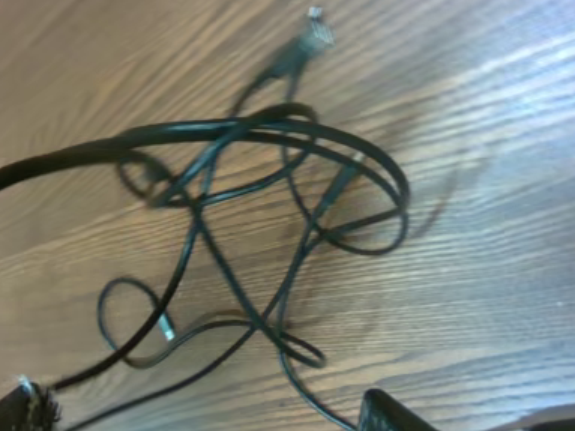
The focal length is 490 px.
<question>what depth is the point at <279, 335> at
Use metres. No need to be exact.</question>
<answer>0.39</answer>
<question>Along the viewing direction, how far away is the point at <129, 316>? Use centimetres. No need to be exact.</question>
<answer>48</answer>
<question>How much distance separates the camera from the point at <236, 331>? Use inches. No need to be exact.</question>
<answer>16</answer>
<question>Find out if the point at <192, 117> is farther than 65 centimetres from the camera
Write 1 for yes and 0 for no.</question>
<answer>0</answer>
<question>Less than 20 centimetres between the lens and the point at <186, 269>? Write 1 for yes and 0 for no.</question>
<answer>0</answer>
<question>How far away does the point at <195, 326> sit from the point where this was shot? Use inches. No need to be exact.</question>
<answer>17</answer>
